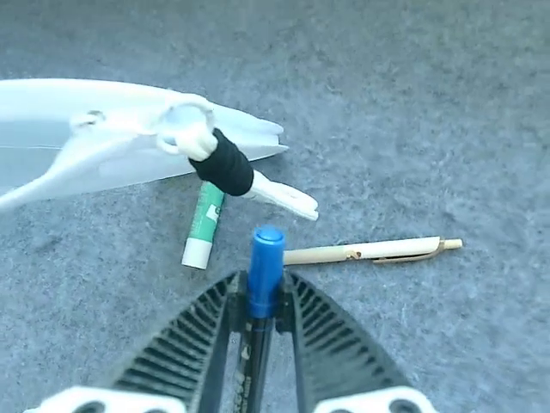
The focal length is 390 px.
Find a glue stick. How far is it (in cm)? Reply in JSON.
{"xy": [204, 225], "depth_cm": 31.0}
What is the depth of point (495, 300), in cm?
24.5
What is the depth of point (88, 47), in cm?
43.7
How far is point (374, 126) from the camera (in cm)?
30.2
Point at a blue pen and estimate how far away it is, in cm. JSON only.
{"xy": [267, 253], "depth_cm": 11.8}
